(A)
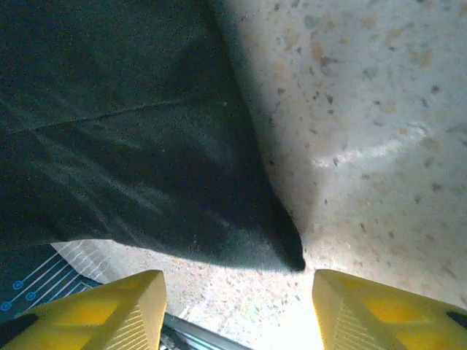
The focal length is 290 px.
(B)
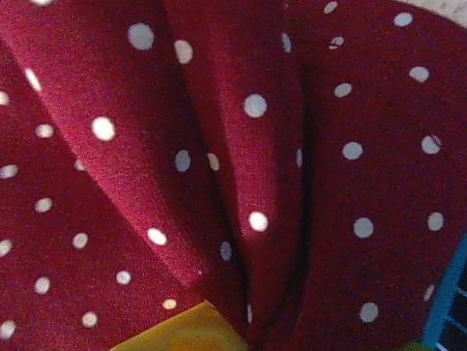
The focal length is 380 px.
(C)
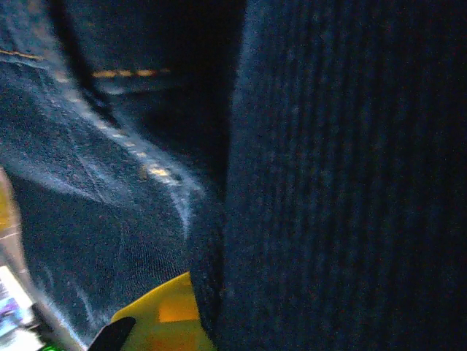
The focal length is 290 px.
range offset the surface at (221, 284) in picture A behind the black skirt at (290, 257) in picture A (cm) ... 7.9
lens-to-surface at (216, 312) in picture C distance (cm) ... 6.6
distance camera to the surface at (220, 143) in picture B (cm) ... 6.4
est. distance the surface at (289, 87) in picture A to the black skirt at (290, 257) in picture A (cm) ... 6.4
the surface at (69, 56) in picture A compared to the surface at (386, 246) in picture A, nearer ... surface at (386, 246) in picture A
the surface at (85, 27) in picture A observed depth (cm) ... 9.8
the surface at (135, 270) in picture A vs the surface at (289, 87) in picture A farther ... surface at (135, 270) in picture A
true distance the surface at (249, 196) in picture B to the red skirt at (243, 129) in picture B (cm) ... 1.1
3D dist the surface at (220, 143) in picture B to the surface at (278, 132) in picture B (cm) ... 1.0
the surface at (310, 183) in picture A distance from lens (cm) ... 9.2
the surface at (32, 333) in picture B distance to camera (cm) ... 11.6
